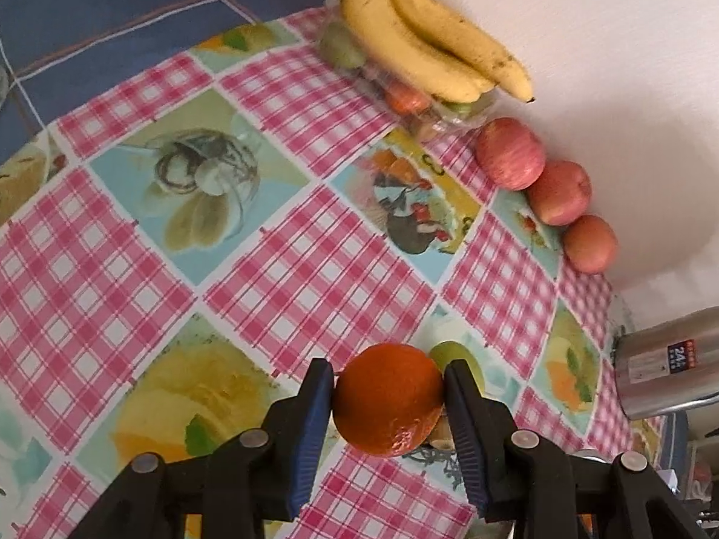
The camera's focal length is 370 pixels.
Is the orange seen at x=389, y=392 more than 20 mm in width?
Yes.

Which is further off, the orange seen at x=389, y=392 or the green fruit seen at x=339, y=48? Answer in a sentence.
Of the two, the orange seen at x=389, y=392 and the green fruit seen at x=339, y=48, the farther is the green fruit.

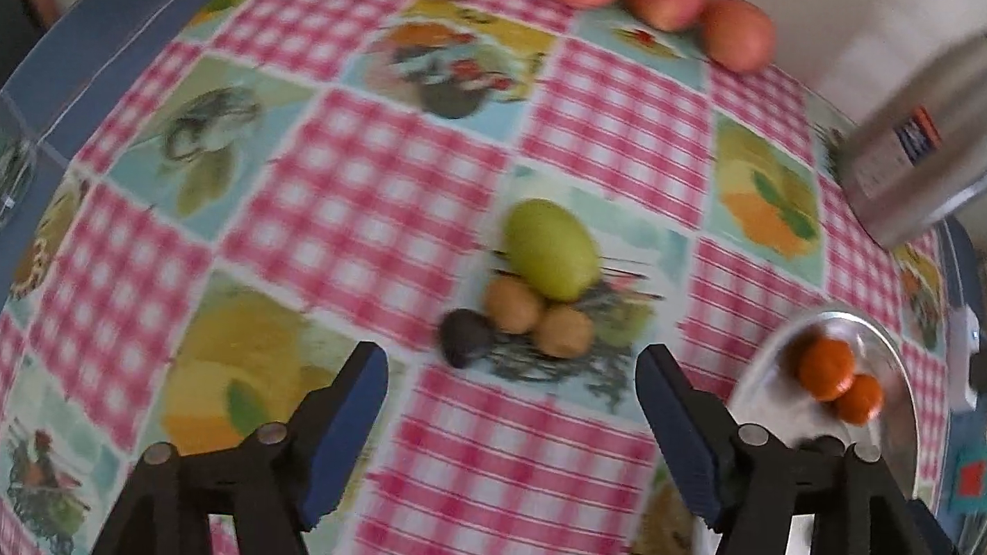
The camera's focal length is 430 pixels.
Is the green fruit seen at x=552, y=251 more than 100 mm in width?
No.

